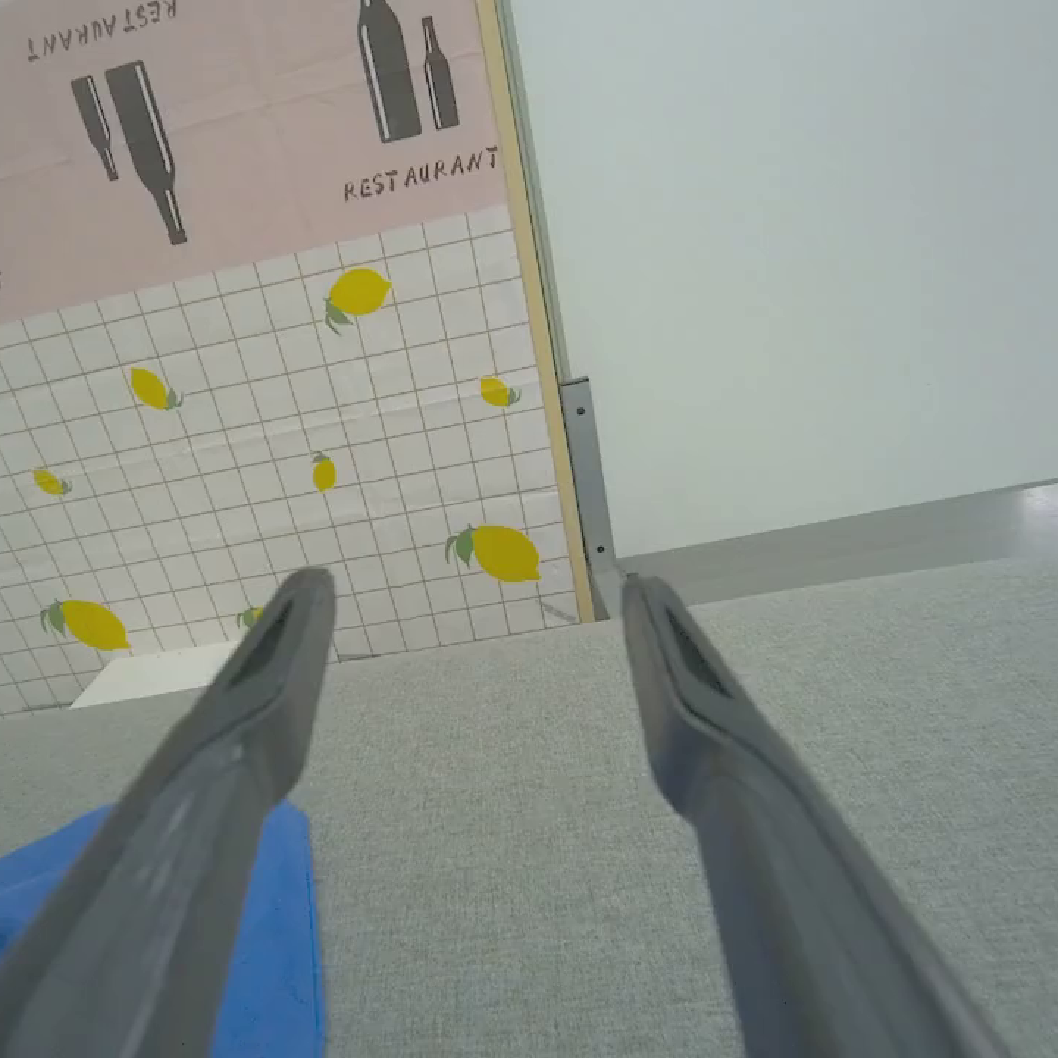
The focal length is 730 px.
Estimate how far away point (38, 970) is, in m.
0.06
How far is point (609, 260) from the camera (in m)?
0.97
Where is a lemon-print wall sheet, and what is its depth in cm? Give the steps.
Position in the image: (174, 443)
Endpoints: (64, 309), (135, 653)
Apparent span = √((135 − 64)² + (653 − 309)²) = 351 px
Real span ≈ 47.0 cm
Depth = focal length × real span / apparent span = 730 × 47.0 / 351 = 97.7 cm
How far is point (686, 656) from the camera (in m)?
0.09
